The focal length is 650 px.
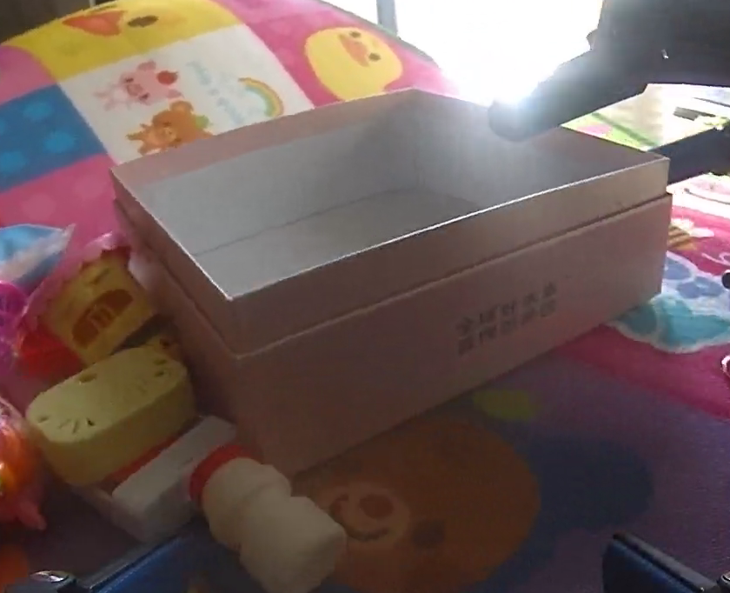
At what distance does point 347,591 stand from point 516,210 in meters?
0.13

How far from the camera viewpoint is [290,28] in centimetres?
62.1

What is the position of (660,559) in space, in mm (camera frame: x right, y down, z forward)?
(55, 48, 105)

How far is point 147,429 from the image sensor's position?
0.20m

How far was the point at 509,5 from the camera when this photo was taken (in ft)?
7.28

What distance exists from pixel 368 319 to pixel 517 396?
72 millimetres

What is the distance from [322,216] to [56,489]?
0.23m

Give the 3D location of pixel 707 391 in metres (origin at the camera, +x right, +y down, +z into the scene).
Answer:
(0.131, 0.033, 0.223)

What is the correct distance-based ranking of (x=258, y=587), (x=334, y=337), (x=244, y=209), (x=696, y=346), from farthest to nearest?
(x=244, y=209) > (x=696, y=346) > (x=334, y=337) > (x=258, y=587)

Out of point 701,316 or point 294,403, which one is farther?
point 701,316

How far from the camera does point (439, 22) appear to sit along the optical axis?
2621 millimetres

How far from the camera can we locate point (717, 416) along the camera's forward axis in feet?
0.69

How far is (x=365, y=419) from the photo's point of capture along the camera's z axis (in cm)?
21.2

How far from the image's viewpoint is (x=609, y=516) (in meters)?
0.18

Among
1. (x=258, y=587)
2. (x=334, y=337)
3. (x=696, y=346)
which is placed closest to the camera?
(x=258, y=587)

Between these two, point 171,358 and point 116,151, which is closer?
point 171,358

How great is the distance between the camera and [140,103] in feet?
1.63

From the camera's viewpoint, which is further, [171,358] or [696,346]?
[696,346]

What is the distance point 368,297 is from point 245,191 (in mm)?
197

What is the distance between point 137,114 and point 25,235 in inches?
9.57

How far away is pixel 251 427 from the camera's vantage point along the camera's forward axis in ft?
0.63

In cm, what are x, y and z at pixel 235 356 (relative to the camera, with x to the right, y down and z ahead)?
(-3.7, 1.7, 18.0)

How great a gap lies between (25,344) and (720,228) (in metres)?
0.38
